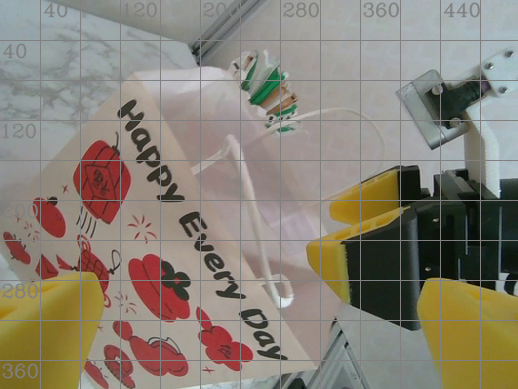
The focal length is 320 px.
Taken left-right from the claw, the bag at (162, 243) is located 6.6 cm left.
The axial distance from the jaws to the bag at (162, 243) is 9.6 cm.
